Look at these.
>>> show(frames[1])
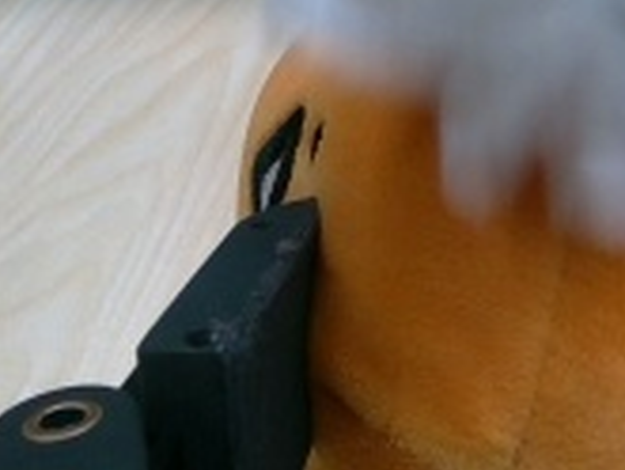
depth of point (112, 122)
Estimated at 0.269 m.
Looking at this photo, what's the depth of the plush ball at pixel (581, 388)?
Roughly 0.069 m from the viewpoint.
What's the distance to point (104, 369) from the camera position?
0.211 m.
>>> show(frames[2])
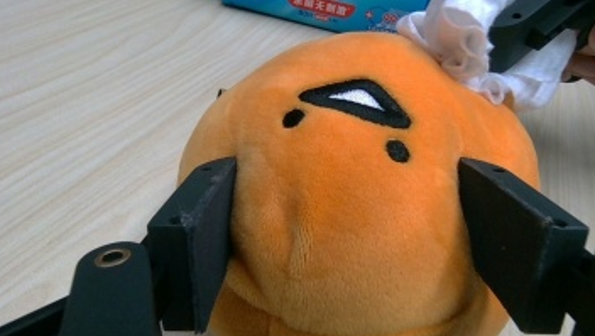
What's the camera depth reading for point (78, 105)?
Approximately 0.220 m.
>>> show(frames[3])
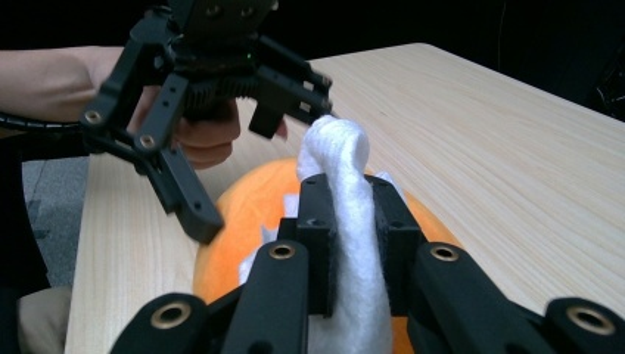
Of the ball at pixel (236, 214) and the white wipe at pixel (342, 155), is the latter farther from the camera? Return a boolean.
false
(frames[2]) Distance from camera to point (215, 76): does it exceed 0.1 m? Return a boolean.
true
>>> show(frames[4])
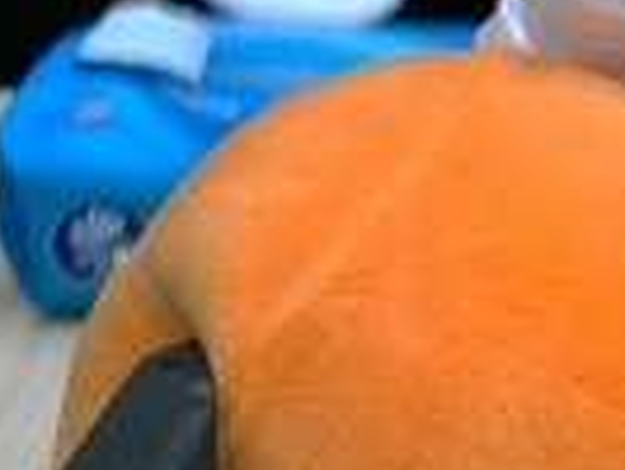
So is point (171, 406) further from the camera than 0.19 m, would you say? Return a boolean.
false
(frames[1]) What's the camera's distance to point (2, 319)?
About 0.225 m from the camera.
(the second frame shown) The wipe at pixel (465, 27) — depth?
I'd say 0.111 m.
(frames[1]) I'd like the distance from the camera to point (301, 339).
Maybe 0.086 m.
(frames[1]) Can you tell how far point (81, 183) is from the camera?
0.253 m.
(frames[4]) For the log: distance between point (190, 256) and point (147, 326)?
~0.010 m
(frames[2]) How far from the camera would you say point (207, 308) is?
Close to 0.073 m.
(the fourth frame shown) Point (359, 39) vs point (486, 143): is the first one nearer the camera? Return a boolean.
false
